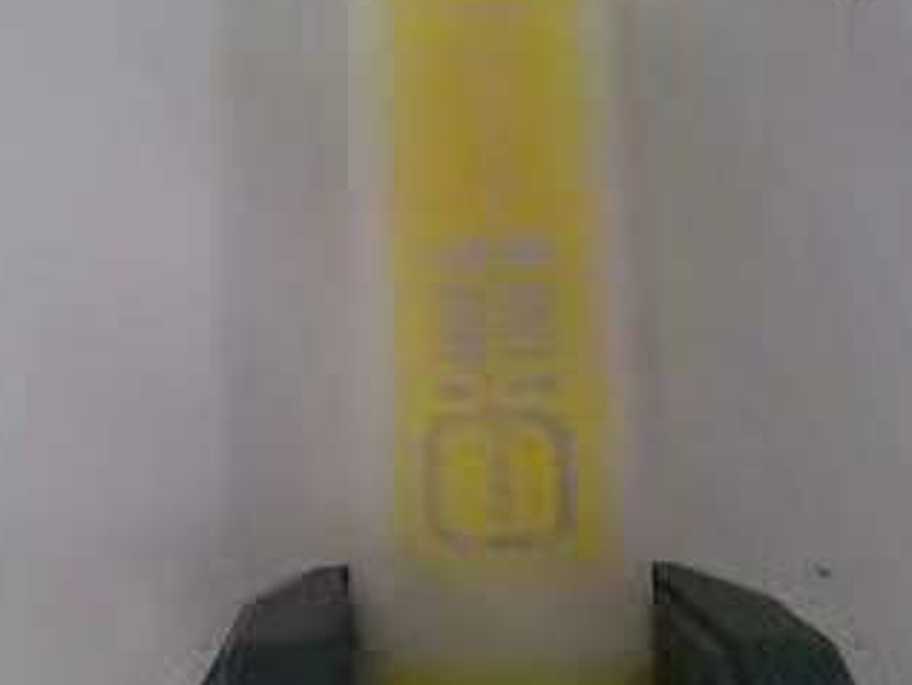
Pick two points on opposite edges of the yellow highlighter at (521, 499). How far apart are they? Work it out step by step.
True size: about 2.2 cm
Edges: (365, 499), (632, 499)
Size in the image = 632 - 365 = 267 px
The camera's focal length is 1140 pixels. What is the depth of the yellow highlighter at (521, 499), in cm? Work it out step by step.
Distance from the camera = focal length * true size / size in the image = 1140 * 2.2 / 267 = 9.4 cm
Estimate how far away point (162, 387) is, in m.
0.112
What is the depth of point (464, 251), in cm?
9.4
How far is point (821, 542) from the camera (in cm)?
10.3
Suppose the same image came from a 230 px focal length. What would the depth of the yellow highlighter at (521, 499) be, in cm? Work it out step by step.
Distance from the camera = focal length * true size / size in the image = 230 * 2.2 / 267 = 1.9 cm
